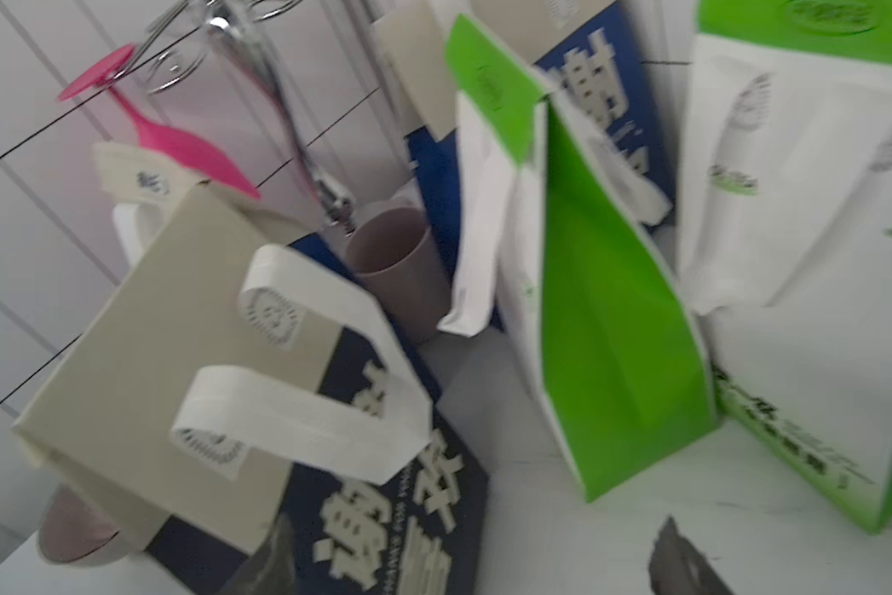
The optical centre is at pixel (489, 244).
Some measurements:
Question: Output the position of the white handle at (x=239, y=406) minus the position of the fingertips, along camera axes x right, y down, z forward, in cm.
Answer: [-8.9, 0.6, 11.9]

